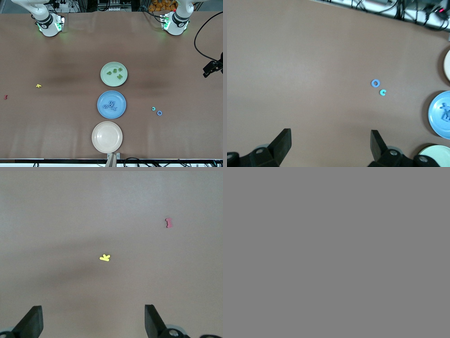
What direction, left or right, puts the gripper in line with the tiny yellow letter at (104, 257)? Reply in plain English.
Relative to the end effector, the tiny yellow letter at (104, 257) falls on the right.
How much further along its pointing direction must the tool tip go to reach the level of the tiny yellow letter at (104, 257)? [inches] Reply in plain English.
Along the tool axis, the tiny yellow letter at (104, 257) sits beyond the tool tip by 17.3 inches.
